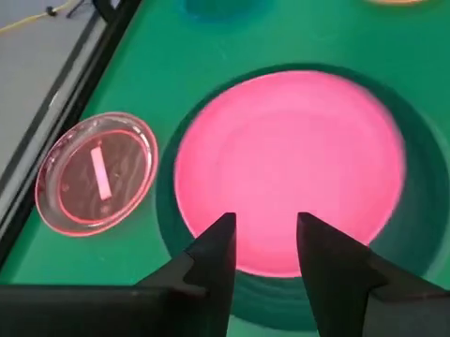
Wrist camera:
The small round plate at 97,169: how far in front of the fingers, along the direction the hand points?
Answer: Around 249 mm
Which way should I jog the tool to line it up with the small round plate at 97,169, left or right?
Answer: Left
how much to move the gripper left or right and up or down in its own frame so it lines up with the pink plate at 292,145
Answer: Right by 43 mm and down by 23 mm
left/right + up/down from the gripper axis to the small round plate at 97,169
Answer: Left by 180 mm and down by 68 mm
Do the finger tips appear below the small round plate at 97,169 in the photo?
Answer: Yes
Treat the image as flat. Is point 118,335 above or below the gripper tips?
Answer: Below
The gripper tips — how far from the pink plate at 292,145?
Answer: Around 200 mm
